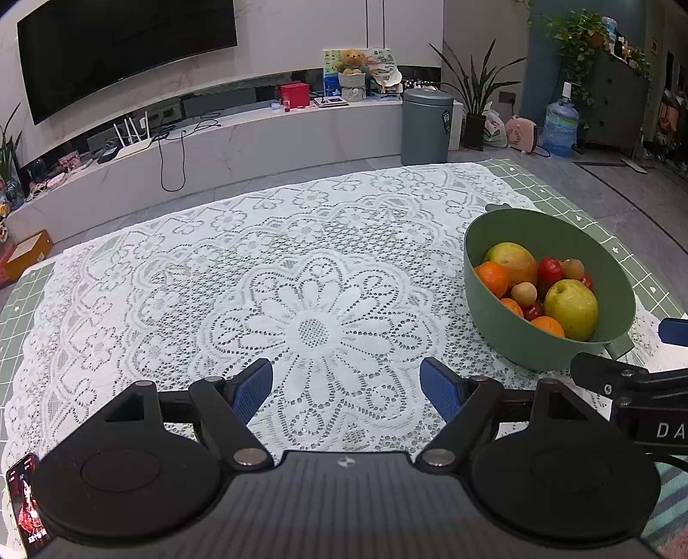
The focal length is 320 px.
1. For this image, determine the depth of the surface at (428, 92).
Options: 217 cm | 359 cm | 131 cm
131 cm
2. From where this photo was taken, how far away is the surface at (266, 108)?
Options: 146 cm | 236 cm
146 cm
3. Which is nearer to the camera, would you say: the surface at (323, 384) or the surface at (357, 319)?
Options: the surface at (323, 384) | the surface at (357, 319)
the surface at (323, 384)
